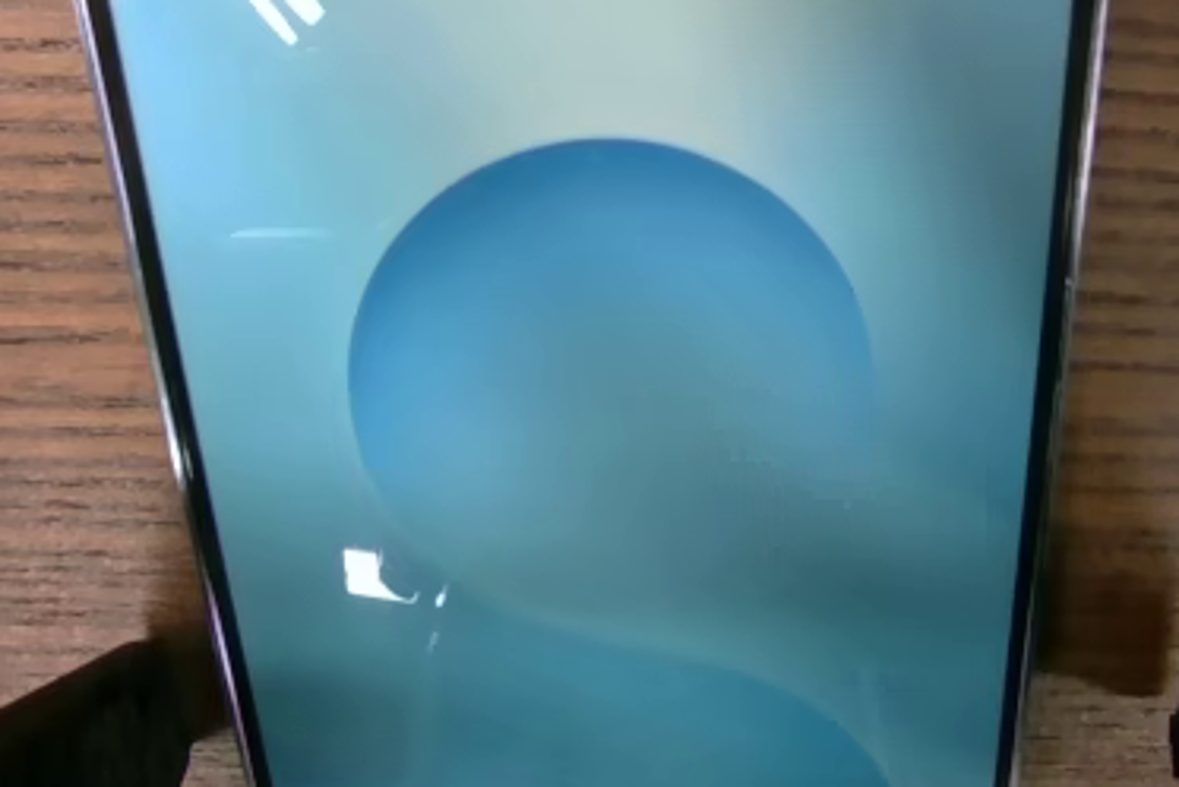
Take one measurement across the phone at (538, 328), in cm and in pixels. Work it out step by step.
Physical size ≈ 7.2 cm
Edge pixels: (150, 328), (1063, 328)
Size in pixels = 1063 − 150 = 913 px
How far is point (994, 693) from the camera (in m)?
0.094
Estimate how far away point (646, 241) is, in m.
0.078
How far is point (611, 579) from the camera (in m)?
0.087
